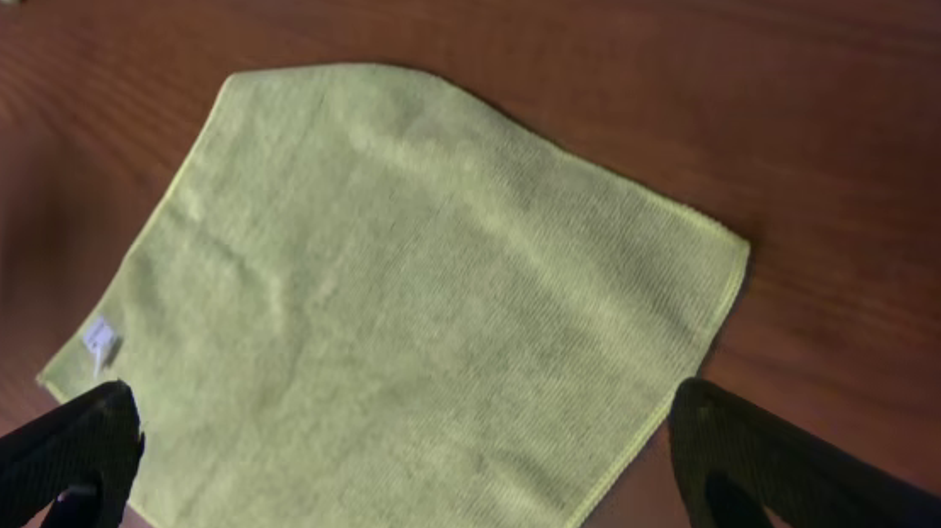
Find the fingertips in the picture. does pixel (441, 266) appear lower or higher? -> Higher.
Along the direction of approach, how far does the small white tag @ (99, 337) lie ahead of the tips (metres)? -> 0.225
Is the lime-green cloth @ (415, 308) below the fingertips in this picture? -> No.
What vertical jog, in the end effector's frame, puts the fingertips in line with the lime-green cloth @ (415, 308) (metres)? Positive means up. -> -0.087
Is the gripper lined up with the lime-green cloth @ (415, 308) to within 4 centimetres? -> No.
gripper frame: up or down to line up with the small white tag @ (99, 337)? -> down
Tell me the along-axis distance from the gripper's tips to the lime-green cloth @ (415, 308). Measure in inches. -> 6.6
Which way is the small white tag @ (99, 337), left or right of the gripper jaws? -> left
